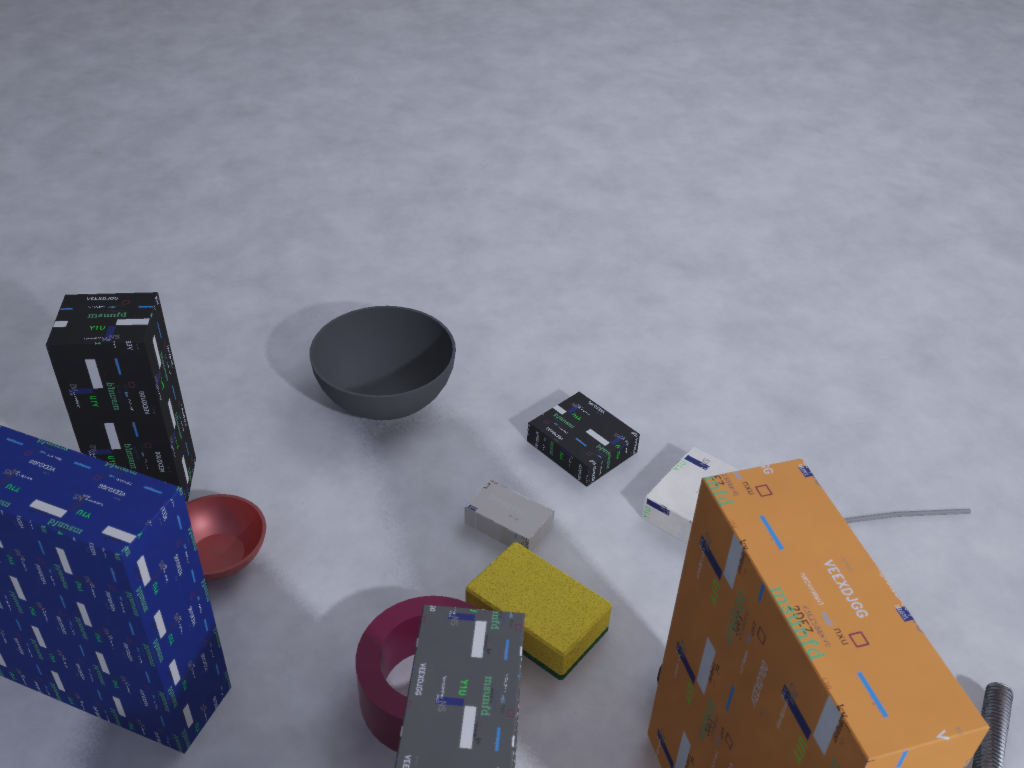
Give the 3D distance separating the sponge near x=546, y=605 and the bowl near x=226, y=533. A rough figure will do.
12 in
In this picture, how far from the camera is the bowl near x=226, y=533? A rough figure will do.
36 in
The box near x=797, y=643 — depth? A rough figure will do.
21 in
